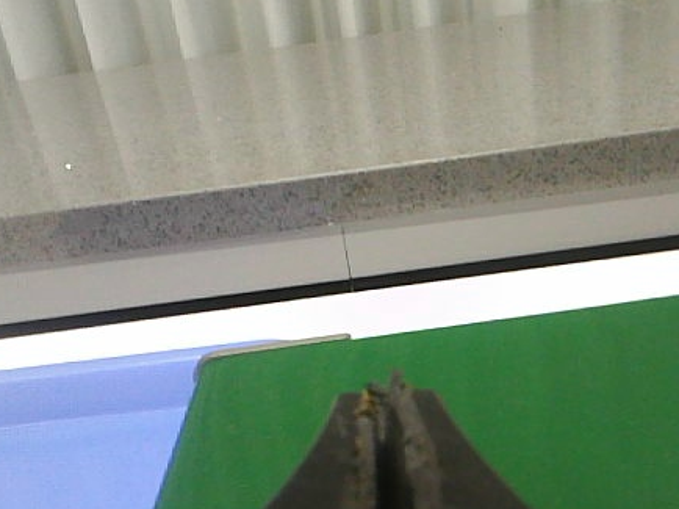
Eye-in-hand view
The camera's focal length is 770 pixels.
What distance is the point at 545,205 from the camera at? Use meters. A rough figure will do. Approximately 0.56 m.
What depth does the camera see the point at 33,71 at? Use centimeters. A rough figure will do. About 101 cm from the camera.
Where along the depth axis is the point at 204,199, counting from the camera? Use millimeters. Its depth is about 555 mm.
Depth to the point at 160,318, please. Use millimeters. The depth is 594 mm.
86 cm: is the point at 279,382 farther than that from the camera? No.
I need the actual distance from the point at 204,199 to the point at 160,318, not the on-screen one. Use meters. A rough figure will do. Close to 0.10 m.
